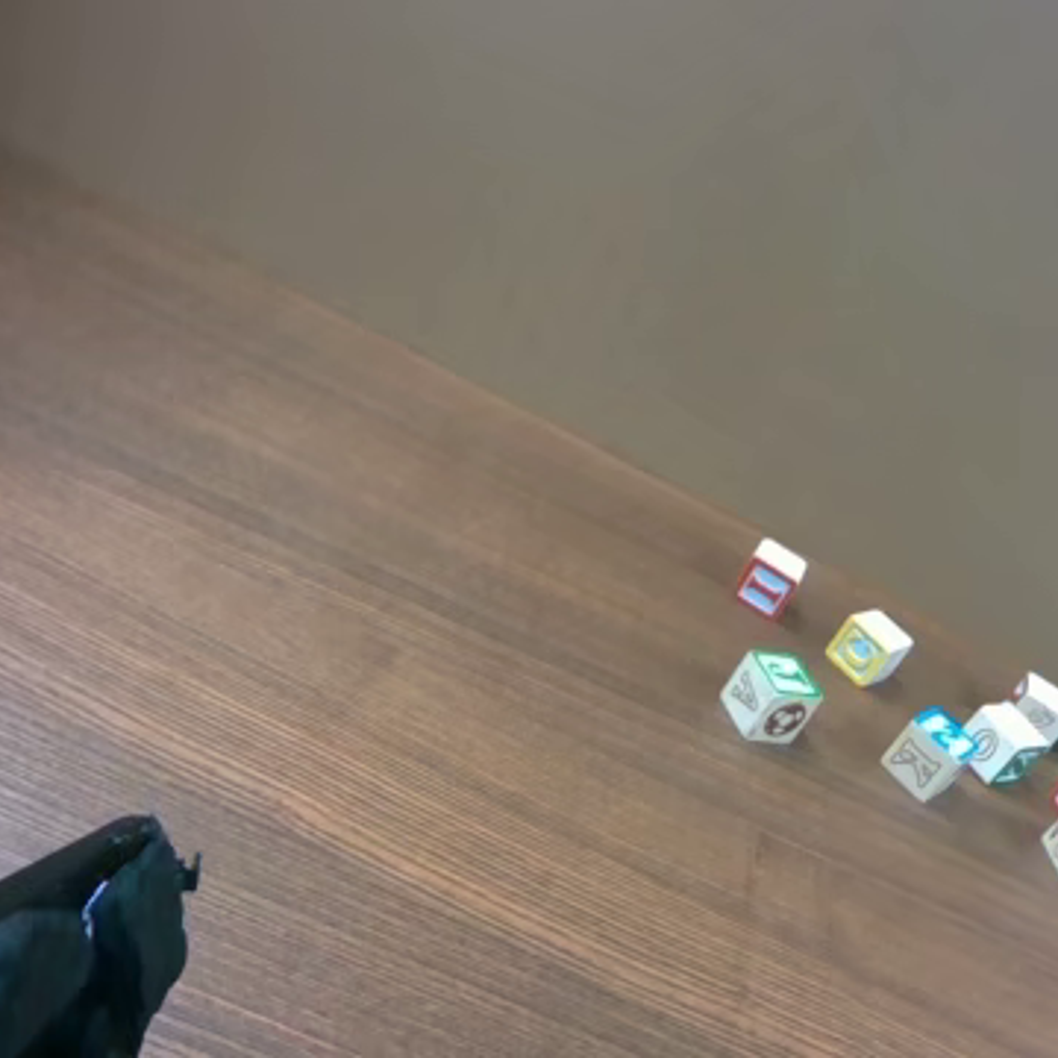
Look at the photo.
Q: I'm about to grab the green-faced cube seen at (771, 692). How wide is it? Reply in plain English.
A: Probably around 39 millimeters.
